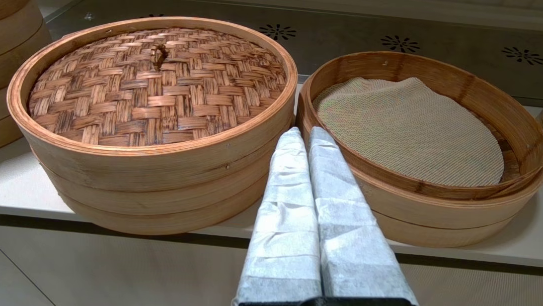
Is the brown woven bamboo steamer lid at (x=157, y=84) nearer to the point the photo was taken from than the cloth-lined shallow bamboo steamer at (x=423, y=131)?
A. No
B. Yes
B. Yes
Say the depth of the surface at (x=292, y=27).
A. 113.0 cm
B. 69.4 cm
B. 69.4 cm
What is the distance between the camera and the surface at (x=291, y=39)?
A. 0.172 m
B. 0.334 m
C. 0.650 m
C. 0.650 m
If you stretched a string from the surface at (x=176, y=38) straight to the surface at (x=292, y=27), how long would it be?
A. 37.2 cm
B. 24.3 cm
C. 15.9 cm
A. 37.2 cm
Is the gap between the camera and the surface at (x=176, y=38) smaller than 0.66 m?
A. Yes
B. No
A. Yes
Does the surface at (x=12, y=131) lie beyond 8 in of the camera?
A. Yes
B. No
A. Yes
